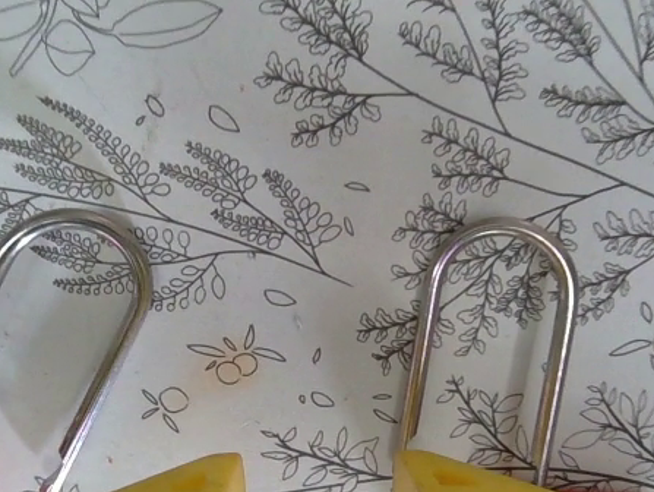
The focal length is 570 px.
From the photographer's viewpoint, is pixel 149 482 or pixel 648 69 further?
pixel 648 69

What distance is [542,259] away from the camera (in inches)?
4.74

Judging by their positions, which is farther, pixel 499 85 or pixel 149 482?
pixel 499 85

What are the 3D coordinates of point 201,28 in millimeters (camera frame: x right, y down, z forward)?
(-24, -41, 109)

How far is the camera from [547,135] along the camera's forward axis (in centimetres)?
11.7

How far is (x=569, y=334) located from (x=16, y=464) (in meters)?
0.120

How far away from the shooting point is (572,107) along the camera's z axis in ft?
0.384

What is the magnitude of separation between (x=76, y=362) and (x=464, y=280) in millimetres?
81

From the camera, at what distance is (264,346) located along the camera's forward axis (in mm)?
117

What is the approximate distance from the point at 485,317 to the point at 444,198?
0.027 m

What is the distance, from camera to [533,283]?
121 mm

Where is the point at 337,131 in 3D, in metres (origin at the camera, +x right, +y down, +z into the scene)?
(0.002, -0.023, 0.113)

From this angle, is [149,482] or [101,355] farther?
[101,355]

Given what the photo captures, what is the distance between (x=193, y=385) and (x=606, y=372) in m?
0.089

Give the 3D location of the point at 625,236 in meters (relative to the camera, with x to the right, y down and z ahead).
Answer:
(0.063, -0.002, 0.121)

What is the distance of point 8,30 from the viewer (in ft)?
0.348

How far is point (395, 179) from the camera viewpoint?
116 millimetres

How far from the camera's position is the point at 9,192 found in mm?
109

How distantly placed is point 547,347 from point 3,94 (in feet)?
0.397

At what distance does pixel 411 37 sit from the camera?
11.3cm

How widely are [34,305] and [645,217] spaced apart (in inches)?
5.01
